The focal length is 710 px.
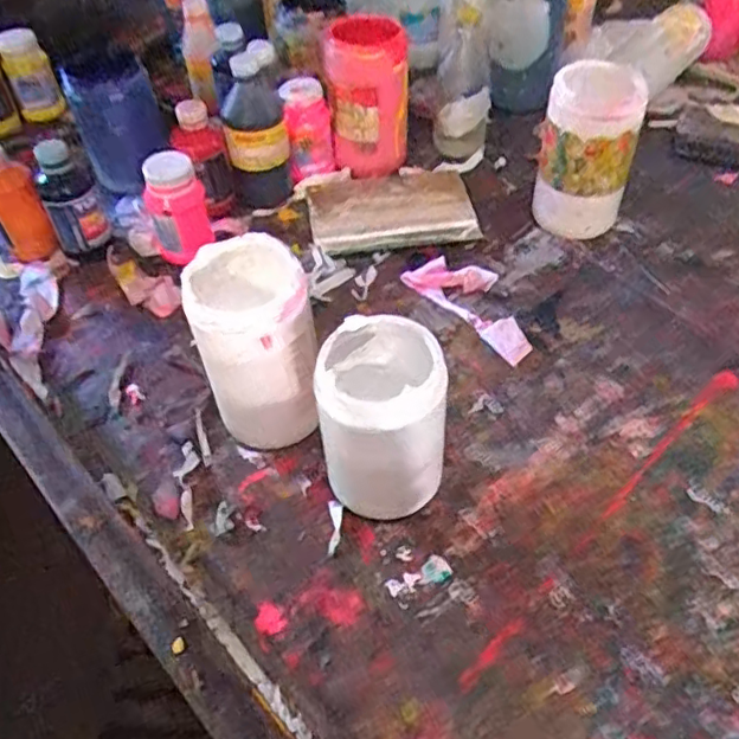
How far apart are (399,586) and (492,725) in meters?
0.113

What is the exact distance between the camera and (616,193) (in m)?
0.758

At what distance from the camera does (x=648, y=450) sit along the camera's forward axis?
1.998 ft

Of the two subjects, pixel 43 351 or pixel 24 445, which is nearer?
pixel 24 445

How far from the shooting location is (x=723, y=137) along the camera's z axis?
89.2cm

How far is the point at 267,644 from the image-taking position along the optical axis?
20.88 inches

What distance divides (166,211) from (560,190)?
0.420 meters

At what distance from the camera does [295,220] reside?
2.712ft

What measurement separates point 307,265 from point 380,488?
33.2 cm

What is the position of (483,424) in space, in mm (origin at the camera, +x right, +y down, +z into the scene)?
(102, 49, 631)

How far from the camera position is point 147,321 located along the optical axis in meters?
0.735

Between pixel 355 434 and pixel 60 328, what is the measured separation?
1.326 ft

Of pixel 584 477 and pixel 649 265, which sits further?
pixel 649 265

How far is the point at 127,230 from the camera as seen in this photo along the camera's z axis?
835mm

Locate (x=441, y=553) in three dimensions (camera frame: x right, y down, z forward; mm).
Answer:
(56, 144, 551)

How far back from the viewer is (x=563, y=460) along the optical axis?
1.973ft

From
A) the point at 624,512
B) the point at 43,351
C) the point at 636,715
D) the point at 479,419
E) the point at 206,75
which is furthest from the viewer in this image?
the point at 206,75

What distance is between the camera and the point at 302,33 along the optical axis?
85.5 centimetres

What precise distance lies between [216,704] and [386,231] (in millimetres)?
504

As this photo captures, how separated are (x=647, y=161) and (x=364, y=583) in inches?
24.24

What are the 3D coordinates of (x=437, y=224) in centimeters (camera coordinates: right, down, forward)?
(7.6, -16.3, 79.2)

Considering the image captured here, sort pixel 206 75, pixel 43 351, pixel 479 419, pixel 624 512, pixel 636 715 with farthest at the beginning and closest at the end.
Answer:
1. pixel 206 75
2. pixel 43 351
3. pixel 479 419
4. pixel 624 512
5. pixel 636 715

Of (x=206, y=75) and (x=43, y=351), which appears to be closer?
(x=43, y=351)
